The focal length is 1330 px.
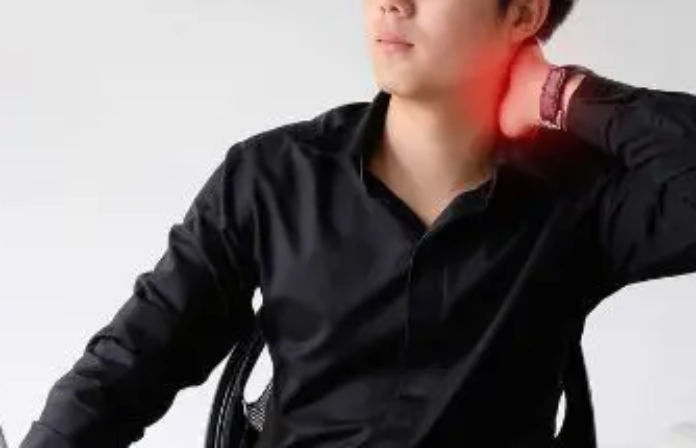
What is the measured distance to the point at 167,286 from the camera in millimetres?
2019

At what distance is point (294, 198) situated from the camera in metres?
1.99

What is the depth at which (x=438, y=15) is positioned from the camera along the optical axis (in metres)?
2.01

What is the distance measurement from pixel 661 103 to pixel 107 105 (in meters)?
0.84

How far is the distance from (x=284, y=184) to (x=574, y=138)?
1.43 ft

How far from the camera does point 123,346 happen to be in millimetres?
2016

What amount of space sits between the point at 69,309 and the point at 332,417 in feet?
1.57

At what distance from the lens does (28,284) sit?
208 cm

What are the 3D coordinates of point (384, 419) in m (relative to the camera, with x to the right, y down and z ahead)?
(0.05, 0.27, 1.85)

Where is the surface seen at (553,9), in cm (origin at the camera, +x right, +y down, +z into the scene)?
(31, -33, 205)

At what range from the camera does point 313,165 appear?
200 centimetres

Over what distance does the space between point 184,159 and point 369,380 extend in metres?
0.48

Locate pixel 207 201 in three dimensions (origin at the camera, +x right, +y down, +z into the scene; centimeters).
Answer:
(-22, -4, 206)

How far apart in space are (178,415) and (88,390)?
154 mm

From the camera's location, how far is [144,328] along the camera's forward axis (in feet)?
6.59

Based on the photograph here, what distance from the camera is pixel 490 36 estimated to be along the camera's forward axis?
199 centimetres

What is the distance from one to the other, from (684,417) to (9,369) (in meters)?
1.07

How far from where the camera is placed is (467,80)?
6.51ft
